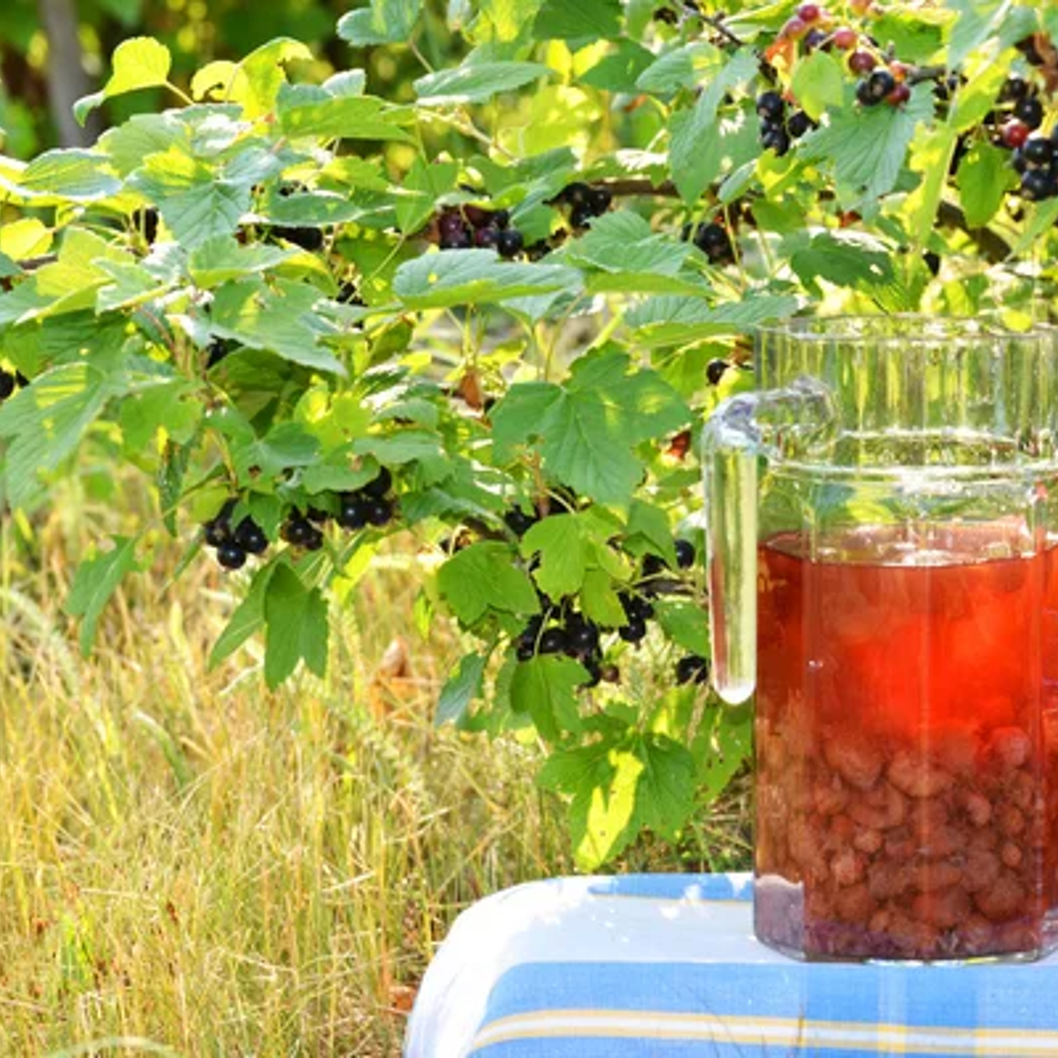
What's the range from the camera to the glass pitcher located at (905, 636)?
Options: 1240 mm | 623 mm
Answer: 1240 mm
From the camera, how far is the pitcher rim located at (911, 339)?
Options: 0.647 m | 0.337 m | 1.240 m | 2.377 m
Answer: 1.240 m
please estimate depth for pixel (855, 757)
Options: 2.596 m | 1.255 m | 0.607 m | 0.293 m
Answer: 1.255 m
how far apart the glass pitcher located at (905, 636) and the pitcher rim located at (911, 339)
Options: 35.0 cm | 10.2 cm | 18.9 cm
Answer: 10.2 cm
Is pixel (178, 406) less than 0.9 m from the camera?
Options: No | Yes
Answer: No
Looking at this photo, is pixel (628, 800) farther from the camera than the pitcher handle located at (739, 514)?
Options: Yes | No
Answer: Yes
